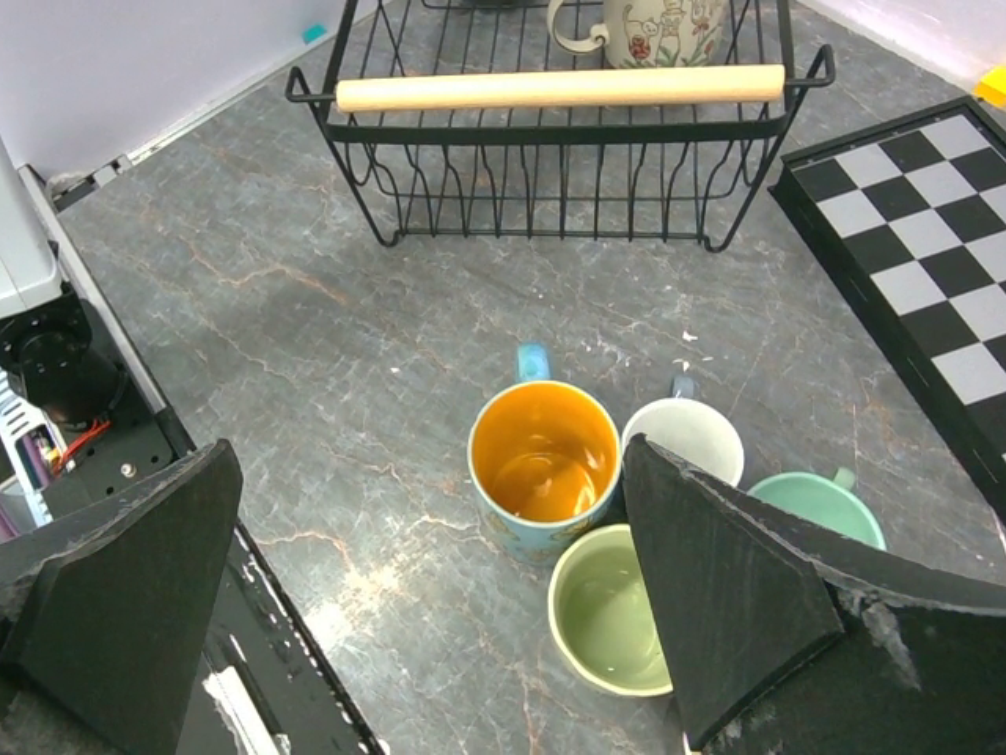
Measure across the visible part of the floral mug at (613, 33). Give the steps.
True size ~ 16.0 cm
Edge pixels: (550, 33), (720, 33)
Size in the image = 720 - 550 = 170 px
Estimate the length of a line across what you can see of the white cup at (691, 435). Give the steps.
True size ~ 6.2 cm
Edge pixels: (634, 416), (742, 452)
Size in the image = sqrt((742 - 634)**2 + (452 - 416)**2) = 114 px
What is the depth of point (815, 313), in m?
0.51
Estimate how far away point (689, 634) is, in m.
0.11
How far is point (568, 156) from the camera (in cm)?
61.1
